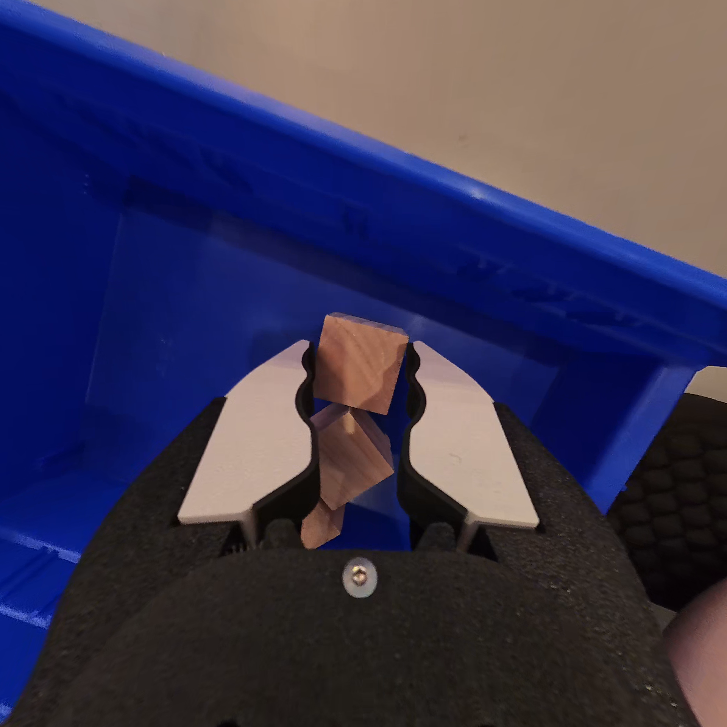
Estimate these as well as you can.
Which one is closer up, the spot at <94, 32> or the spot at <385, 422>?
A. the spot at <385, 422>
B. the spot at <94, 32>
B
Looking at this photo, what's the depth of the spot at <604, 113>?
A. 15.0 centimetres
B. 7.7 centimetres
A
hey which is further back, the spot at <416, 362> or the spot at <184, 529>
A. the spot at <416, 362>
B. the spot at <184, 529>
A
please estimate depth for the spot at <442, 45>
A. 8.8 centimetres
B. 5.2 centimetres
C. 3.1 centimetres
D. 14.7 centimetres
D
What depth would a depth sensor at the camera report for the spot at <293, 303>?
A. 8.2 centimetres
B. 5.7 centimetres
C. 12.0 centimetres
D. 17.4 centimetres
D
